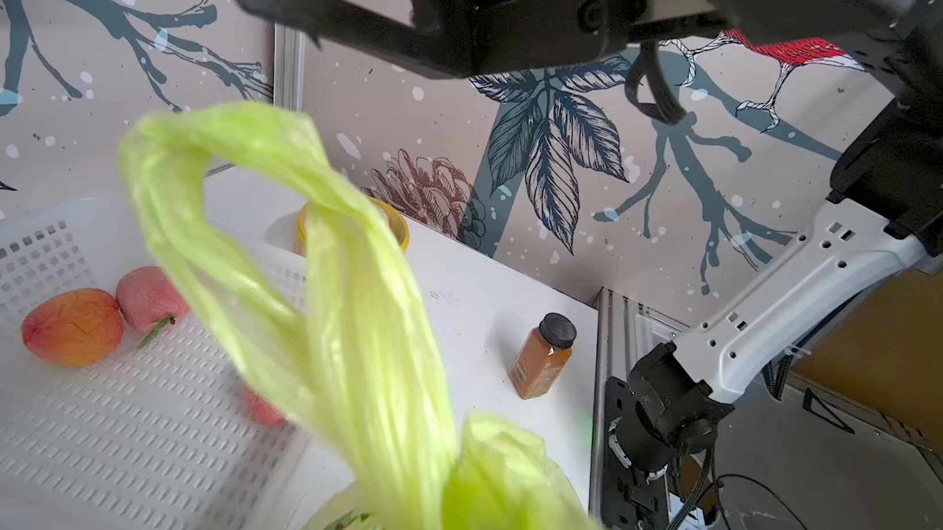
[request] Along whichever side is longest, how long is the orange spice bottle?
[reply] 4.5in.
[request] camera to the orange spice bottle distance pls
[reply] 17.8in.
[request] What would you say the width of the orange spice bottle is?
[reply] 2.0in.
